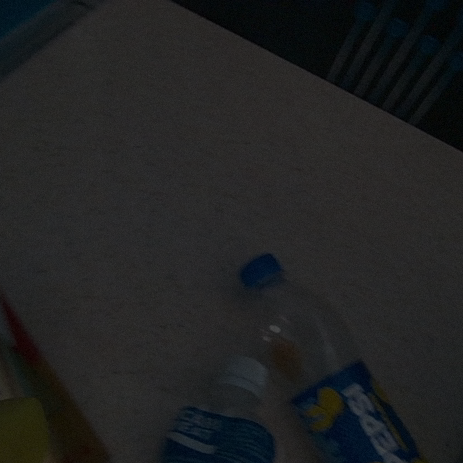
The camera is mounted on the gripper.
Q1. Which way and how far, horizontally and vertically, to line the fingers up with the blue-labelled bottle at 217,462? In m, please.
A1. left 0.019 m and down 0.112 m

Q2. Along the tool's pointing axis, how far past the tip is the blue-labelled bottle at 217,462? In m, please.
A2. roughly 0.077 m

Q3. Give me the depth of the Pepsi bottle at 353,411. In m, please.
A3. roughly 0.252 m

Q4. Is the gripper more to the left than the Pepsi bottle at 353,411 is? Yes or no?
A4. yes

